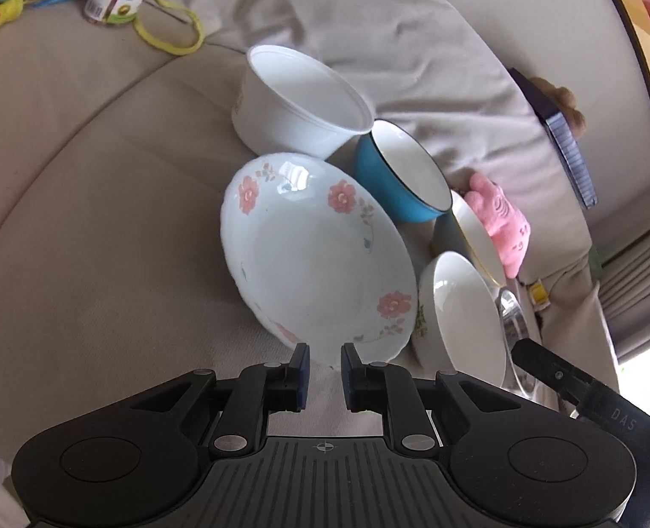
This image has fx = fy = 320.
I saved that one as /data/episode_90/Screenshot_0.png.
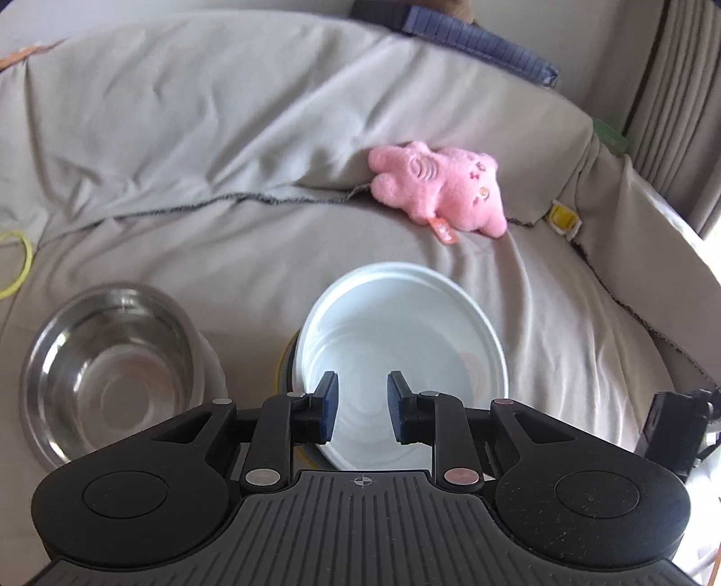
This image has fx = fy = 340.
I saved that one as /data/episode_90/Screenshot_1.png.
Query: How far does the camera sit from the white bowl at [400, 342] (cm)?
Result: 23.7
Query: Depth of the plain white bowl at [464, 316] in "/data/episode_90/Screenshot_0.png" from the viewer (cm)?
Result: 35.8
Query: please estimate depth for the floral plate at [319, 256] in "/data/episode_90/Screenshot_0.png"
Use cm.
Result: 27.7
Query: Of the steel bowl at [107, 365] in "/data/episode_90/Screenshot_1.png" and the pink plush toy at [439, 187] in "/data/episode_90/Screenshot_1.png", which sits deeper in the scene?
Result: pink plush toy
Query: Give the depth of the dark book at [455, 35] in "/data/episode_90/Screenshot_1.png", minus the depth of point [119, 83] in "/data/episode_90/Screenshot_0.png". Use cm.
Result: 14.1
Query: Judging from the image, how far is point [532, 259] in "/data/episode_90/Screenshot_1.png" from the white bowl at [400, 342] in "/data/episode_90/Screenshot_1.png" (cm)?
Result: 40.6
